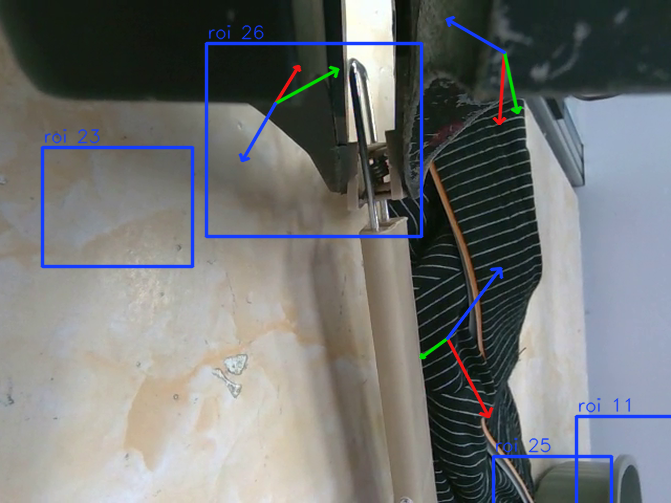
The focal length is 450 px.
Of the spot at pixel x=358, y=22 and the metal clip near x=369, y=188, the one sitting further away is the spot at pixel x=358, y=22.
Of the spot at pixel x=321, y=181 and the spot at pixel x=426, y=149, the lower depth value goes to the spot at pixel x=426, y=149.
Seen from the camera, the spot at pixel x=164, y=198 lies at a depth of 4.5 inches.
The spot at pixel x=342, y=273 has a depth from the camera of 6.9 inches.
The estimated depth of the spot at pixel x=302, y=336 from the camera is 6.0 inches.
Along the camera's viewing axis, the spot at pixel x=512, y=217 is 7.6 inches out.
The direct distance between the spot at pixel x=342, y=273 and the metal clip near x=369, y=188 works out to 1.9 inches.
